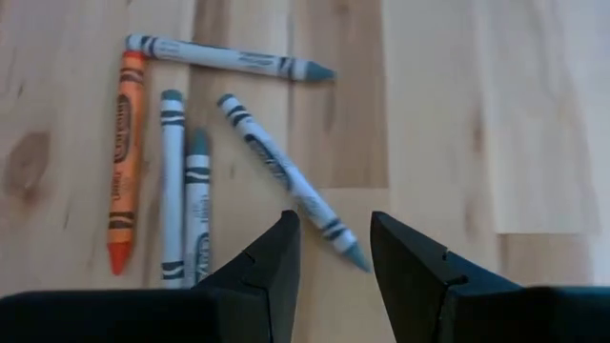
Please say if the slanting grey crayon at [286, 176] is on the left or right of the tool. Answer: Left
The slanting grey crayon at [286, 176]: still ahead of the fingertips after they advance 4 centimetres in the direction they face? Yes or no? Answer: No
